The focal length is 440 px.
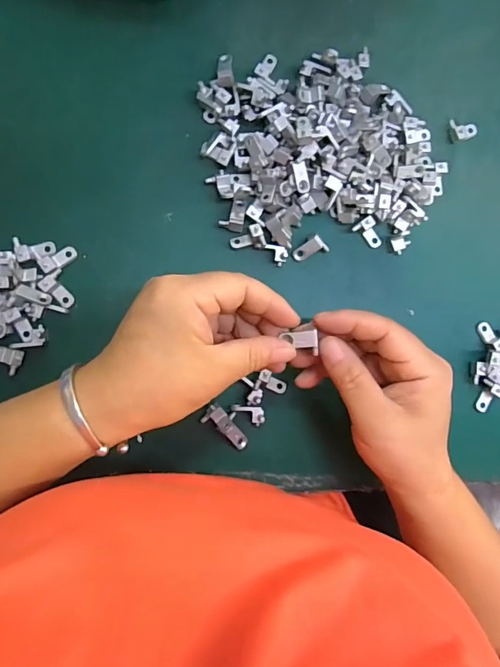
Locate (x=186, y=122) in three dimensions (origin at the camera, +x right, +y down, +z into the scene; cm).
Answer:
(-4.5, -15.2, 30.8)

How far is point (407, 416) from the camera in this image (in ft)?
0.807

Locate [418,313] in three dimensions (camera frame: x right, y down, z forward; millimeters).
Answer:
(129, -16, 332)

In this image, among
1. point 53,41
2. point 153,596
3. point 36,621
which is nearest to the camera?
point 36,621

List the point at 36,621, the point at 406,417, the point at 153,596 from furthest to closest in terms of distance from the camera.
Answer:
the point at 406,417 > the point at 153,596 > the point at 36,621

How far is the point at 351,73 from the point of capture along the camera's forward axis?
31.4 centimetres

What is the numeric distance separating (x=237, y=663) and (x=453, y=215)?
0.316 metres

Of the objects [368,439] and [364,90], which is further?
[364,90]

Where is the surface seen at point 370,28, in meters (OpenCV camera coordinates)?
(0.093, -0.236, 0.325)

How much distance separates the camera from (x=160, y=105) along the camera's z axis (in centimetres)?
30.7

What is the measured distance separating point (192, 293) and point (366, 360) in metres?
0.126

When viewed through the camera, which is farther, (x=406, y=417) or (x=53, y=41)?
(x=53, y=41)

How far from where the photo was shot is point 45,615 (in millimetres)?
152

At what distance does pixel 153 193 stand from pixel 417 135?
20.1cm

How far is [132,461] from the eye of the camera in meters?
0.306

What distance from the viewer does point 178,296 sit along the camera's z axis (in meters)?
0.212

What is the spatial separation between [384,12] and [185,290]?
29.1 centimetres

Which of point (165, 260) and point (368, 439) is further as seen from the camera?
point (165, 260)

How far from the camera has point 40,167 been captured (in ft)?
0.980

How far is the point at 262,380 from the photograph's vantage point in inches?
12.14

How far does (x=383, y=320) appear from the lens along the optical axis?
0.252 meters

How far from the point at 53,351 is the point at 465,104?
1.194 feet

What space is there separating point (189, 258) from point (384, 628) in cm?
23.8
